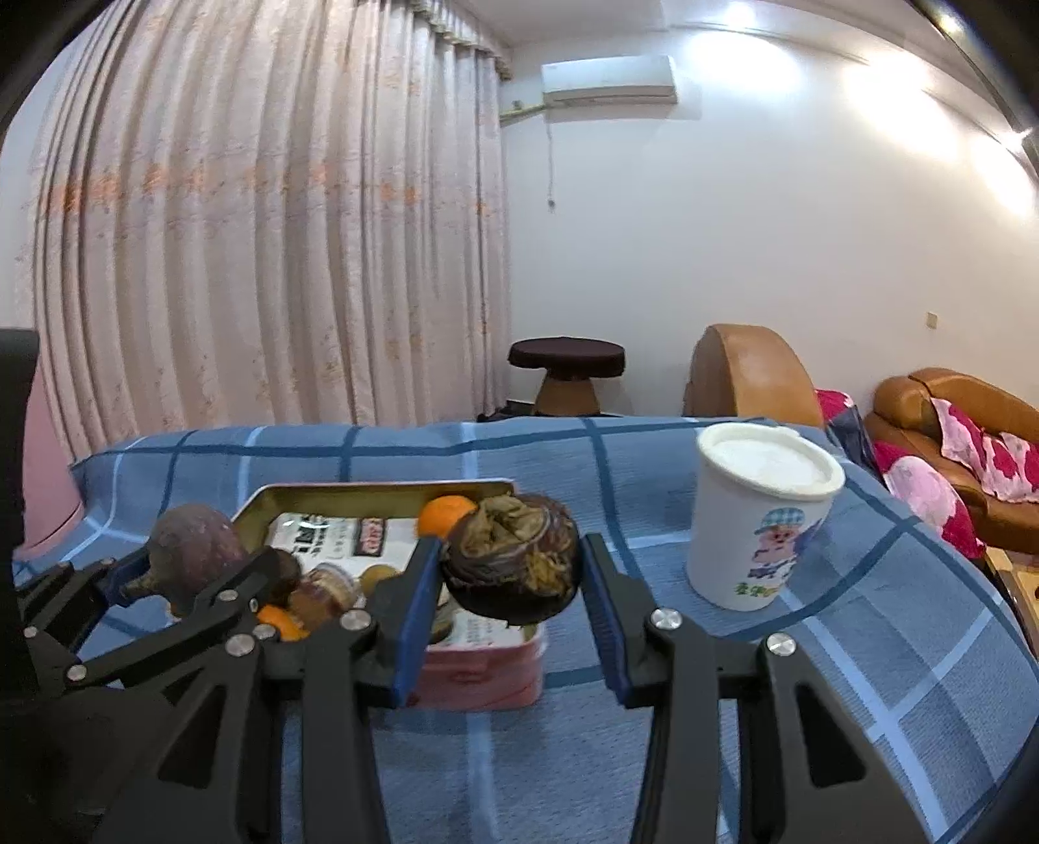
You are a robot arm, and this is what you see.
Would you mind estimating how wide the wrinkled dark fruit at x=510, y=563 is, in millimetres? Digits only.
38

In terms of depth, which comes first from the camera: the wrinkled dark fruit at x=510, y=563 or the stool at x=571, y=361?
wrinkled dark fruit

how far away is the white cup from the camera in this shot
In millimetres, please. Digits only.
167

